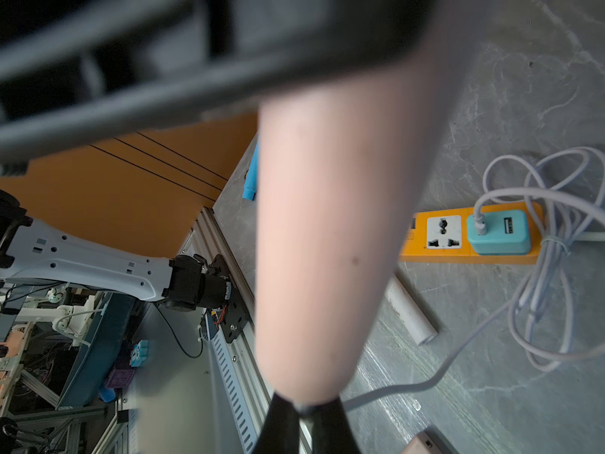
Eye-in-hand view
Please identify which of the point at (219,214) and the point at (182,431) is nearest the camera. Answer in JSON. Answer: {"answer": "point at (182,431)"}
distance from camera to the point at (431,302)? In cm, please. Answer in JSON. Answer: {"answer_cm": 29.1}
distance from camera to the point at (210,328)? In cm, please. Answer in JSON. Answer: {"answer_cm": 56.5}
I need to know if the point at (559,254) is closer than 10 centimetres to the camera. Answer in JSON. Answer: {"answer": false}
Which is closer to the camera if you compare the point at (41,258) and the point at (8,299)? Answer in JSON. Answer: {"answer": "point at (41,258)"}
